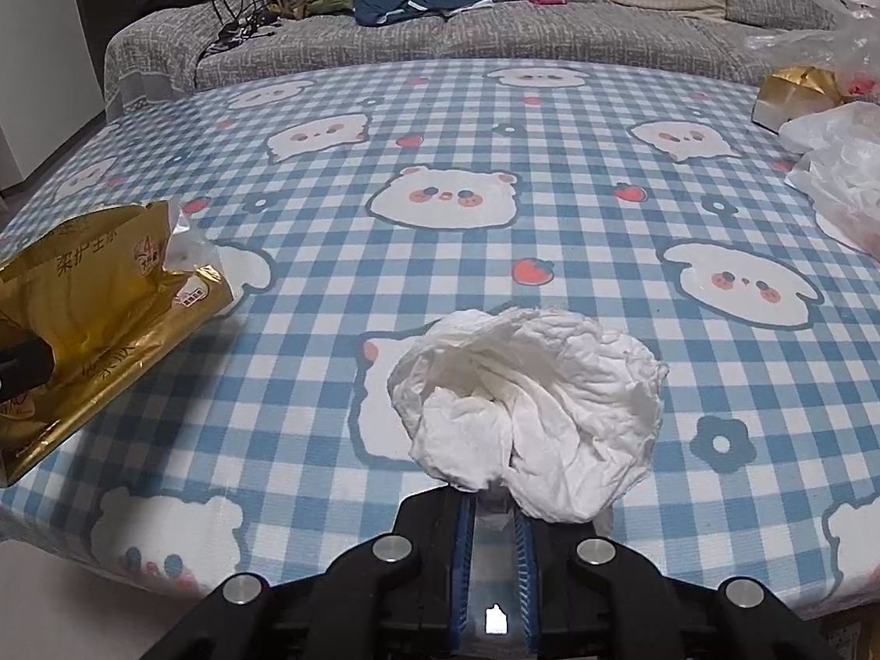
Q1. pick one, left or right: which side of the gold box at (796, 92) is the crumpled white tissue on in the picture?
A) left
B) right
A1. A) left

Q2. With the gold box at (796, 92) as the fixed target, is the crumpled white tissue moved down or up in the image?
A) down
B) up
A2. B) up

Q3. Is the width of the crumpled white tissue under 5.7 centimeters?
A) Yes
B) No
A3. A) Yes

Q4. Is the gold box at (796, 92) a place that the crumpled white tissue reaches by moving closer to the camera or farther from the camera?
A) closer
B) farther
A4. B) farther

